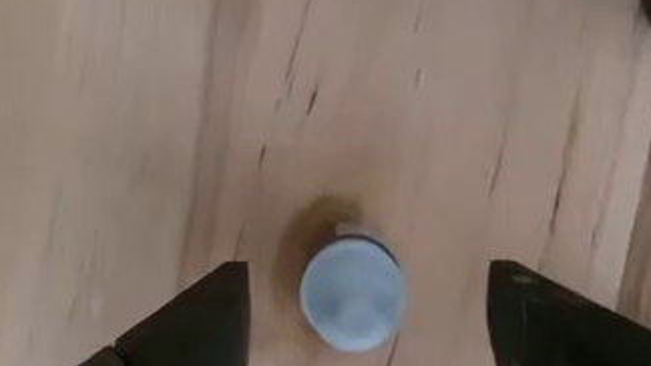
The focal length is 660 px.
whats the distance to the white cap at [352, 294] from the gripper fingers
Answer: It measures 0.2 inches.
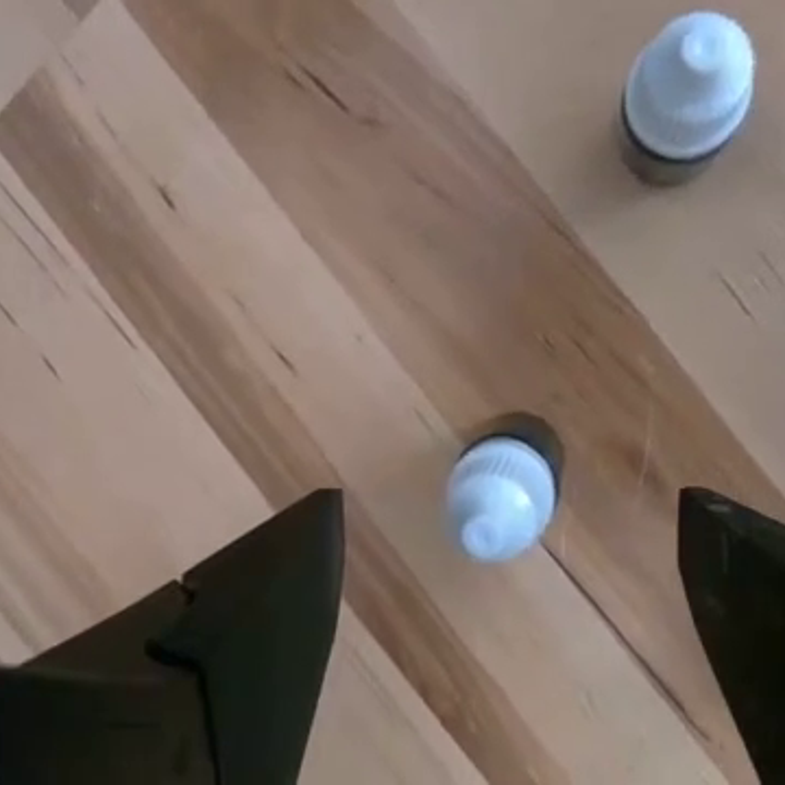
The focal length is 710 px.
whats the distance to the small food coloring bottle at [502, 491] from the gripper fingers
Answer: It measures 0.2 inches.
